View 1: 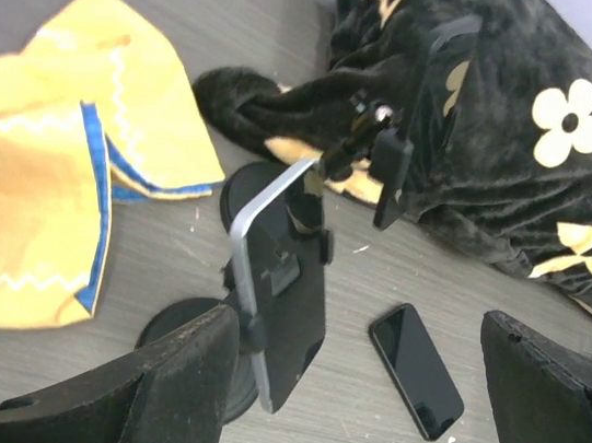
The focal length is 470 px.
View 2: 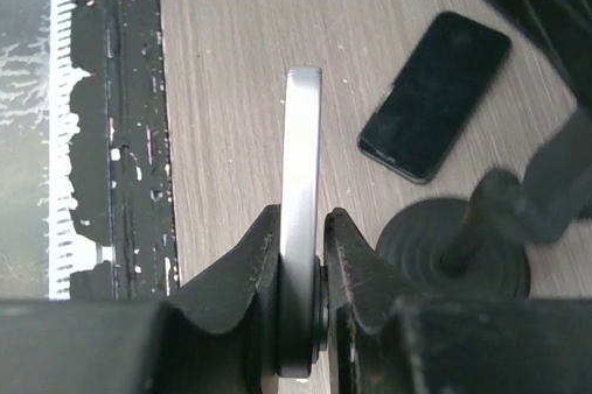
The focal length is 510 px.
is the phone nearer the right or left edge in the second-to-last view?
right
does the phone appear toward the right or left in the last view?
right
